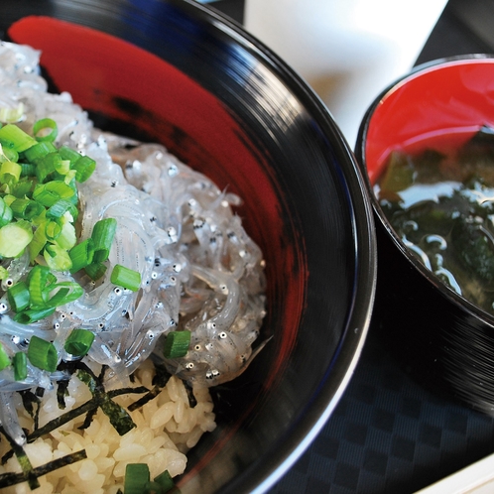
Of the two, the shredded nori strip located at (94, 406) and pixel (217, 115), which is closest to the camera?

shredded nori strip located at (94, 406)

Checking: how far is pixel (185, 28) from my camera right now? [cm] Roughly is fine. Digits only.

20

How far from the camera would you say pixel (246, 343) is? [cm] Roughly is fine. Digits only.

18

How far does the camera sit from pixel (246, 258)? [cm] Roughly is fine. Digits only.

19

